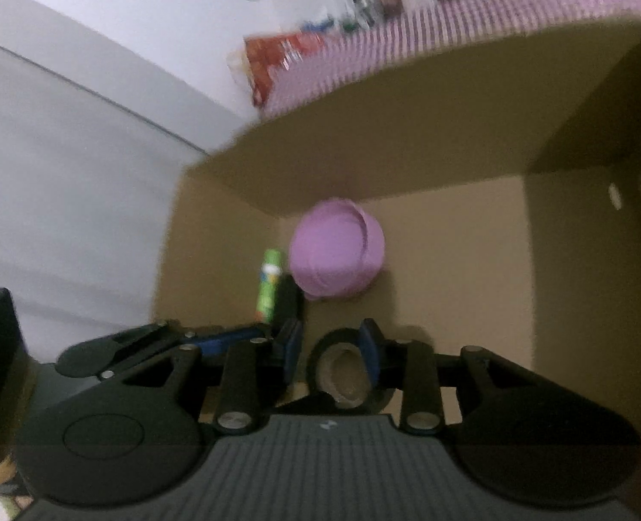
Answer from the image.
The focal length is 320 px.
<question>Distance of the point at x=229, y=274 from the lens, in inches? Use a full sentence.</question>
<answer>In camera coordinates, the point at x=229, y=274 has a depth of 10.4 in.</answer>
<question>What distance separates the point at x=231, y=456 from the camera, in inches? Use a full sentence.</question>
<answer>From where the picture was taken, the point at x=231, y=456 is about 1.9 in away.</answer>
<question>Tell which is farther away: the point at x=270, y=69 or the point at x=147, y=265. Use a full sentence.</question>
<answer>Of the point at x=270, y=69 and the point at x=147, y=265, the one farther from the camera is the point at x=147, y=265.</answer>
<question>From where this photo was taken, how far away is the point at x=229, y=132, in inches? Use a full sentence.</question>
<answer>In camera coordinates, the point at x=229, y=132 has a depth of 41.7 in.</answer>
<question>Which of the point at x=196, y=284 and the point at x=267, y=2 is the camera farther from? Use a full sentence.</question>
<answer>Between the point at x=196, y=284 and the point at x=267, y=2, the one lying at greater depth is the point at x=267, y=2.</answer>
